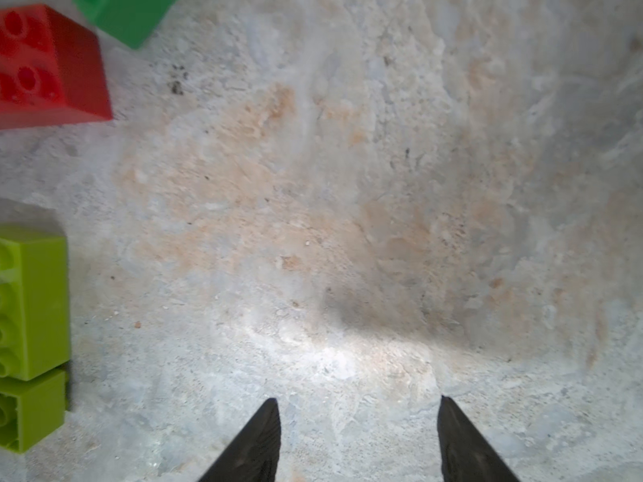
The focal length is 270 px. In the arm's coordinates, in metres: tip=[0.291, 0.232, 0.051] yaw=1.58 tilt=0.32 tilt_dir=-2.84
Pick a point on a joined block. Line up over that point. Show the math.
Joined block: at (35, 255)
Spot straight below the gripper: (365, 352)
Gap right in the picture: about -0.151 m
Gap up in the picture: about 0.044 m
Picture right, in the arm's axes = (cos(yaw), sin(yaw)) = (cos(1.58), sin(1.58)) = (-0.009, 1.000)
Picture up, in the arm's axes = (-sin(yaw), cos(yaw)) = (-1.000, -0.009)
Move = gap right * picture right + gap up * picture up = -0.151 * (-0.009, 1.000) + 0.044 * (-1.000, -0.009) = (-0.043, -0.151) m
New position = tip + move = (0.291, 0.232) + (-0.043, -0.151) = (0.248, 0.081) m
Distance to move = sqrt((-0.043)^2 + (-0.151)^2) = 0.157 m
Lined up already (within 0.02 m)? 0.157 >= 0.02, so no
